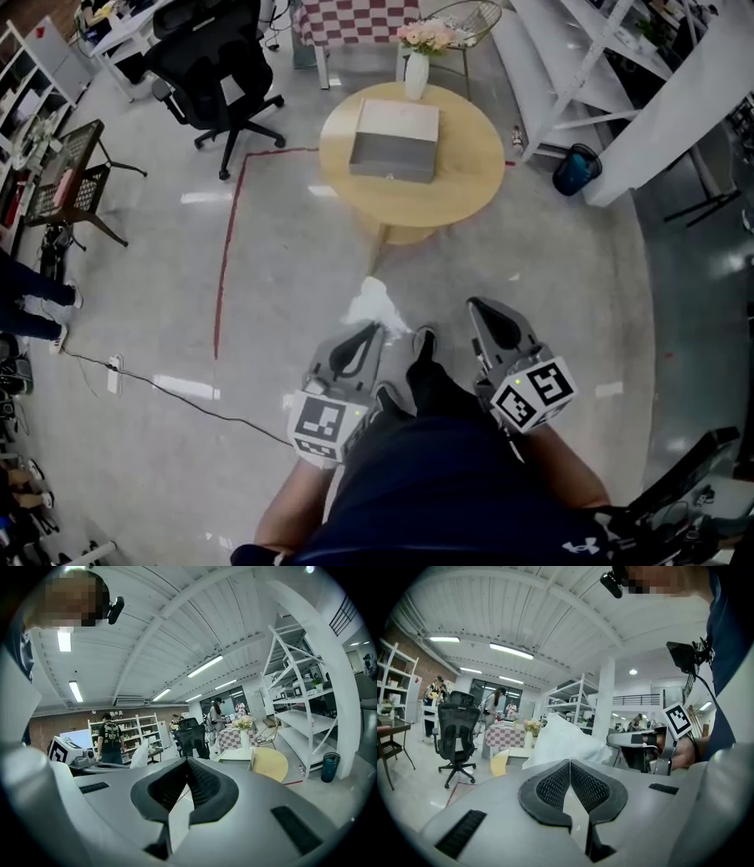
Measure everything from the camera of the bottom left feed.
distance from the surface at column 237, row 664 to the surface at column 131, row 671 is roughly 3.99 m
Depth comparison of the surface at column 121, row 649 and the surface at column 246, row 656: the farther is the surface at column 246, row 656.
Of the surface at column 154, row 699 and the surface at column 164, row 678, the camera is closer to the surface at column 164, row 678.
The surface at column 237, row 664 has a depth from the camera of 3.22 m.
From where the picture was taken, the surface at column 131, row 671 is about 2.20 m away.
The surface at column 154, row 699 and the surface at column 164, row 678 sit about 1.28 m from each other.
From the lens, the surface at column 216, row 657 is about 2.08 m away.
